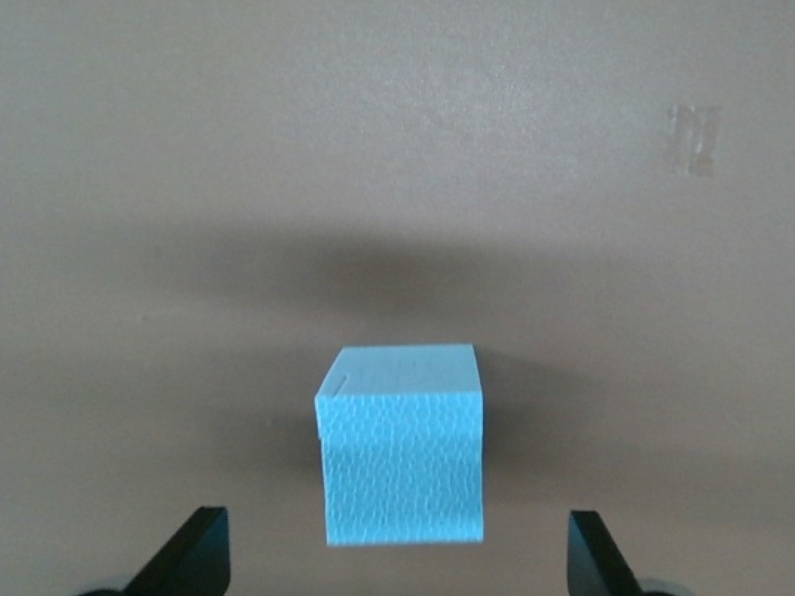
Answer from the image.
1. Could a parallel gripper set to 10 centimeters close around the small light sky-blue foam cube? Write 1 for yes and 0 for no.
1
